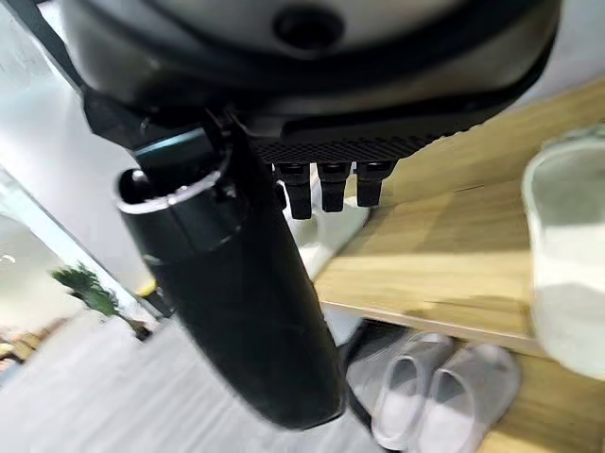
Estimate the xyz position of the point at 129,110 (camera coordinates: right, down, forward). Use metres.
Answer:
(-0.031, -0.023, 0.053)

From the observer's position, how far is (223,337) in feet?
0.21

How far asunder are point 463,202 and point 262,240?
40.0cm

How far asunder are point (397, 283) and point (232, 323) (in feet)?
1.07

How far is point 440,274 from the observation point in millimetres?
323

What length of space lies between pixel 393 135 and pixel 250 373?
6.4 centimetres

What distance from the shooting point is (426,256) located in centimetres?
36.1

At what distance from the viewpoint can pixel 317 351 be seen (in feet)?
0.25

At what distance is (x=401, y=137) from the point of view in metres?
0.06

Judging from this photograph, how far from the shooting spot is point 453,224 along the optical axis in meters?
0.38

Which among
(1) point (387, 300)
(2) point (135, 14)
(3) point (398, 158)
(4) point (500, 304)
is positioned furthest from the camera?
(1) point (387, 300)

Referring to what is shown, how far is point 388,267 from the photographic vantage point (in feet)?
1.28

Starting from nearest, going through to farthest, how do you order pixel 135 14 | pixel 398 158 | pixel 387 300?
pixel 135 14 → pixel 398 158 → pixel 387 300

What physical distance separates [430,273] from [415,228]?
0.330ft

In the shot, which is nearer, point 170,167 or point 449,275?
point 170,167

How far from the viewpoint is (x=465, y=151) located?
39.2 centimetres

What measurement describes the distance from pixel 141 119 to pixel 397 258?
1.252 feet

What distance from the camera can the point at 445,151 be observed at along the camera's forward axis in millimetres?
414

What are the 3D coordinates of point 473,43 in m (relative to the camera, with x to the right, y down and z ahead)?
(0.025, -0.028, 0.042)

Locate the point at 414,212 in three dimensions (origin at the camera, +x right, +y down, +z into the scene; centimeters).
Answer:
(17.6, -3.5, 44.5)

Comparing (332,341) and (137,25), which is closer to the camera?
(137,25)

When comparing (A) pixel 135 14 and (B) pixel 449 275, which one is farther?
(B) pixel 449 275

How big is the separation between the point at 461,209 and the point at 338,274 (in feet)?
0.63
